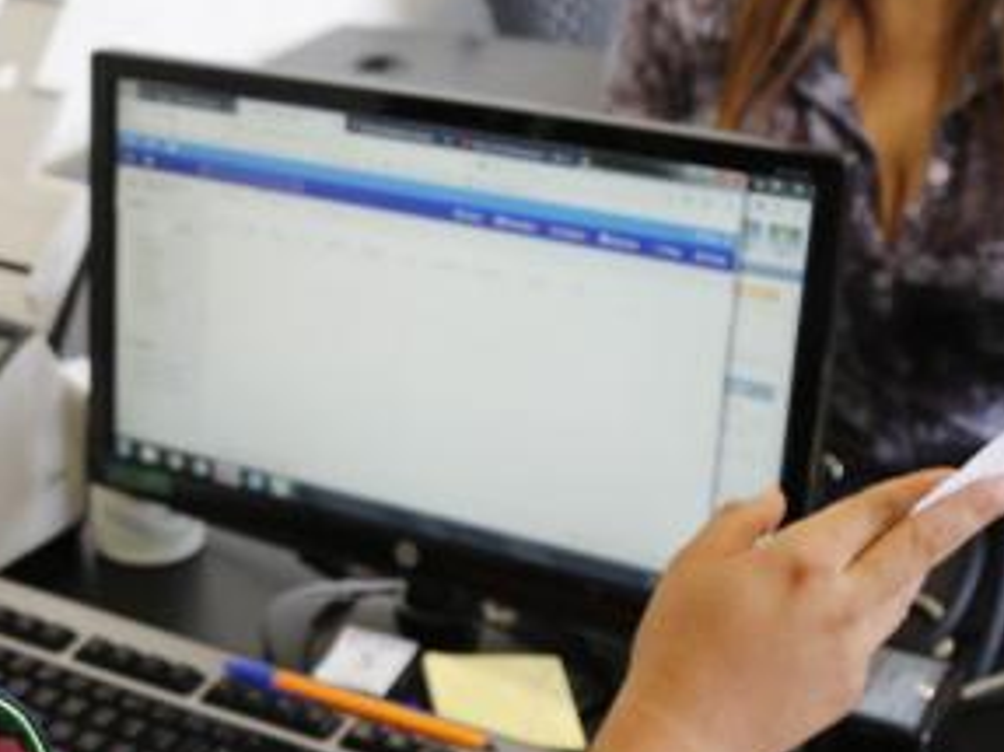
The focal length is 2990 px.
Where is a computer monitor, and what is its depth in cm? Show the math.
Location: (446, 327)
Endpoints: (96, 271), (816, 382)
Size in pixels = √((816 - 96)² + (382 - 271)²) = 729 px
Actual size ≈ 39.3 cm
Depth = focal length × actual size / size in pixels = 2990 × 39.3 / 729 = 161.2 cm
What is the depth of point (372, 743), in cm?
155.1
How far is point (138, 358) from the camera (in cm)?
173.9
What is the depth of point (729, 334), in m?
1.525
